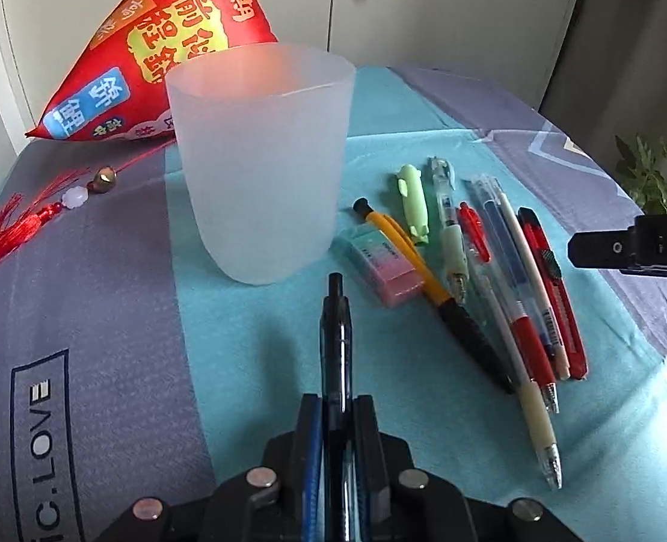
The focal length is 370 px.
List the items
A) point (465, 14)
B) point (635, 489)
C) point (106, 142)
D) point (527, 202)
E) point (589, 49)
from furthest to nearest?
1. point (589, 49)
2. point (465, 14)
3. point (106, 142)
4. point (527, 202)
5. point (635, 489)

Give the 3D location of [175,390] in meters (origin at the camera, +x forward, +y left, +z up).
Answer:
(0.137, 0.066, -0.048)

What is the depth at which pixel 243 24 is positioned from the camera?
20.8 cm

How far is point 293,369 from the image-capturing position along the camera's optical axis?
0.487 ft

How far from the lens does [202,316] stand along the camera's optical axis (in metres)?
0.162

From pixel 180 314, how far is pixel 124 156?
0.169 m

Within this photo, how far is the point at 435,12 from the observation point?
1.733ft

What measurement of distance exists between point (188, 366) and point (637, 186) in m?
0.624

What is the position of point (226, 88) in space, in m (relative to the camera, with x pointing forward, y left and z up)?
(0.143, 0.046, 0.081)

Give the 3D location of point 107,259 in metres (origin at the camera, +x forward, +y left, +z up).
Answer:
(0.180, 0.127, 0.010)

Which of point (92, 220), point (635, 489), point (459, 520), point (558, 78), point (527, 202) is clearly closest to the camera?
point (459, 520)

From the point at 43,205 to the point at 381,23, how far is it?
0.574 metres

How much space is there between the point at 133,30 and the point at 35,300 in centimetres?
17.2

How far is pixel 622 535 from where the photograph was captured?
95mm

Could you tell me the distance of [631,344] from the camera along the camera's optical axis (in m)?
0.166

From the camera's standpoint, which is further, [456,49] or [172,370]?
[456,49]

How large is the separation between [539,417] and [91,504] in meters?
0.189

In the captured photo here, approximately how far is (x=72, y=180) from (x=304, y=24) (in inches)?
17.86

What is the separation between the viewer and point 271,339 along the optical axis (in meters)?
0.157

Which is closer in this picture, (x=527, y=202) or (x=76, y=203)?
(x=76, y=203)

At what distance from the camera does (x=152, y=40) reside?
0.177m

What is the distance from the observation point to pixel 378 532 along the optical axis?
0.193 ft
